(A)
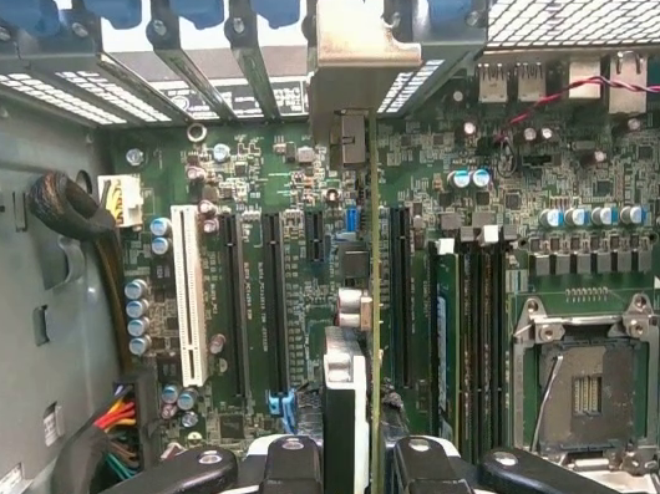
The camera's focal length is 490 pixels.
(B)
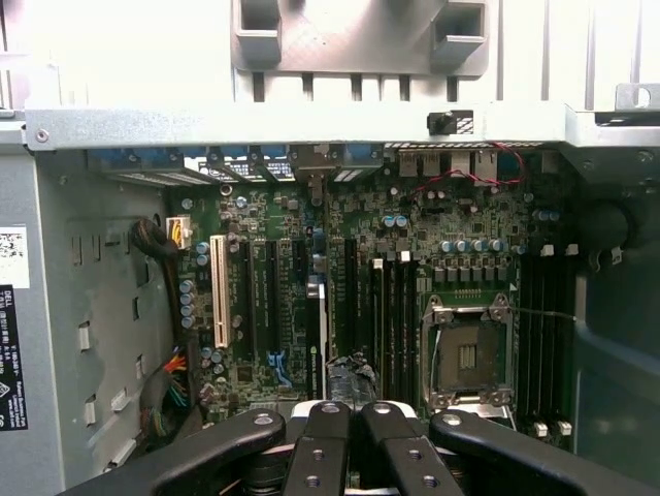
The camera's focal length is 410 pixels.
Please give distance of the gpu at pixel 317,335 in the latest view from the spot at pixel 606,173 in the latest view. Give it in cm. 21.0 cm
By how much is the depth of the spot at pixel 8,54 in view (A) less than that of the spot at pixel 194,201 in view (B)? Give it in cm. 18.8 cm
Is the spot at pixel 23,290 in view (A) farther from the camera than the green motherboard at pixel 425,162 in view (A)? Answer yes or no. No
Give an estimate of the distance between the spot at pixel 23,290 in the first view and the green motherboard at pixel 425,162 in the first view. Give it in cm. 18.0 cm
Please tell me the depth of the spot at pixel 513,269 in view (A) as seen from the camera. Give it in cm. 24.6 cm
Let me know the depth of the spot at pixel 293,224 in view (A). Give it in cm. 24.1 cm
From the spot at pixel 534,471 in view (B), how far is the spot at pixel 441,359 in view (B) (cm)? 26.0 cm
